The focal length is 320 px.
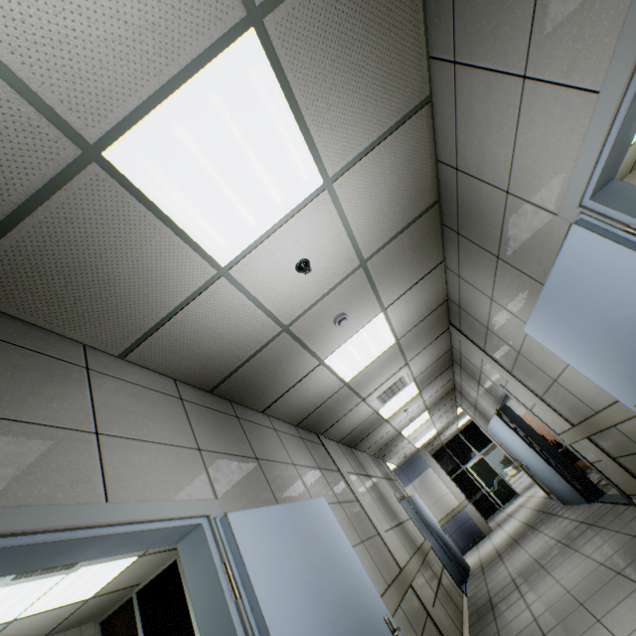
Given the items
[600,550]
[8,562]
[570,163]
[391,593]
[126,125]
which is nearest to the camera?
[8,562]

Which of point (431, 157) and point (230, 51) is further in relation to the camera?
point (431, 157)

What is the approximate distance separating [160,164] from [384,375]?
4538 millimetres

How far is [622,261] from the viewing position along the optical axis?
1865 millimetres

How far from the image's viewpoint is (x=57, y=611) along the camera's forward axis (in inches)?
176

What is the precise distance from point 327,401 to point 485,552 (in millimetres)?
7763

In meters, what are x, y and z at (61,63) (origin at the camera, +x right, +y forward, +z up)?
(-1.03, 1.28, 1.02)

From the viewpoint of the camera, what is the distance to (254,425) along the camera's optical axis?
3541 mm

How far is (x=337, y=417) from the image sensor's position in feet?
18.0

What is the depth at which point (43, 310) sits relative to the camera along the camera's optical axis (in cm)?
183

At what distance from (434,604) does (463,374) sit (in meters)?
4.18

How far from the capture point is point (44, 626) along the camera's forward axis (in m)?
4.55

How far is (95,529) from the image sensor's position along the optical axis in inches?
53.5

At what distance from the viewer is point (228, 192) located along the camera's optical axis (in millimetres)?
1971

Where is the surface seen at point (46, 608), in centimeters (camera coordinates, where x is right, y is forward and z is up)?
(-361, 423, -386)

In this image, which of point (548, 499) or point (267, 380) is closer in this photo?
point (267, 380)

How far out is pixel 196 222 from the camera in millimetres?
1983

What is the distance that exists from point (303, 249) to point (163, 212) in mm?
1088

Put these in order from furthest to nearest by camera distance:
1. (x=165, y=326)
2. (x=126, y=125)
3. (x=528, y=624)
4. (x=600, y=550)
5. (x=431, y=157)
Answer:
1. (x=600, y=550)
2. (x=528, y=624)
3. (x=431, y=157)
4. (x=165, y=326)
5. (x=126, y=125)

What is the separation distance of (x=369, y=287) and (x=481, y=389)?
478 centimetres

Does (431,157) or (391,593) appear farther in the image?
(391,593)

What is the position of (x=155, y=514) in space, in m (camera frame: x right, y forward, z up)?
(-0.83, 1.63, -1.01)

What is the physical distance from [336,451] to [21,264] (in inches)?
210
